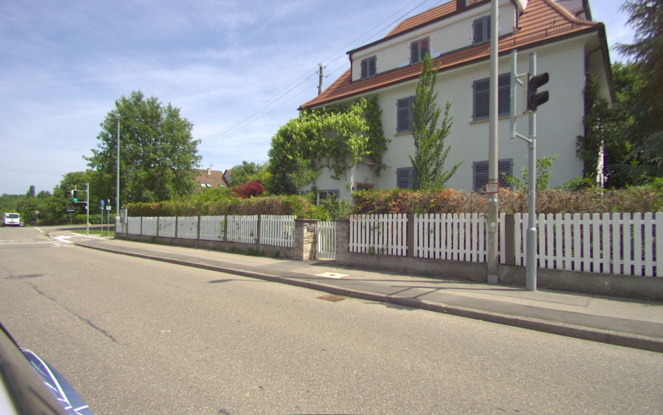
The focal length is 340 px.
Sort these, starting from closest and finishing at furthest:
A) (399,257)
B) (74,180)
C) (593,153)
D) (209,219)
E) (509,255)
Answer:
(509,255) → (399,257) → (593,153) → (209,219) → (74,180)

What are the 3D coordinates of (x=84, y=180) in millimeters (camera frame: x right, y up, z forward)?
(-42379, 4444, 60277)

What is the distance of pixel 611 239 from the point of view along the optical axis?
19.0 ft

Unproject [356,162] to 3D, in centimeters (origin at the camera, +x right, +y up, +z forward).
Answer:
(127, 179, 1449)

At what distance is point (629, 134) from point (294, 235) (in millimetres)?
12727

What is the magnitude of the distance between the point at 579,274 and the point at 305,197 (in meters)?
9.26

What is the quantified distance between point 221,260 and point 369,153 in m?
7.72

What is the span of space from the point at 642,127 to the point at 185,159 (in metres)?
42.2

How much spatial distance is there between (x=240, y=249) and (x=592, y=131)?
1239cm

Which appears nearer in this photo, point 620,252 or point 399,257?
point 620,252

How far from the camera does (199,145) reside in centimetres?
4232

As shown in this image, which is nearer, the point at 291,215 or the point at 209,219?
the point at 291,215

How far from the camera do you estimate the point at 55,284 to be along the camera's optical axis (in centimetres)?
779

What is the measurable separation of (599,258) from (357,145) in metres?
9.19

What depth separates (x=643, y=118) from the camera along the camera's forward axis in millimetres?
12094

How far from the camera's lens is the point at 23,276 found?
29.1ft

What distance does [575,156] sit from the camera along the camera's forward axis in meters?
11.0

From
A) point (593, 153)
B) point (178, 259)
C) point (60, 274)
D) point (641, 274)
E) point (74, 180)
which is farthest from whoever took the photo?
point (74, 180)

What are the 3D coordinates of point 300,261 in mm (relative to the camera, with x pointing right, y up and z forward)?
(-800, -1664, 10659)

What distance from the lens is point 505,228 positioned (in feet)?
22.6

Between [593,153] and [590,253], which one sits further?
[593,153]

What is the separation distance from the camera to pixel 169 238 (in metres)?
17.3

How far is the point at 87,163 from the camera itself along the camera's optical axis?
119 ft
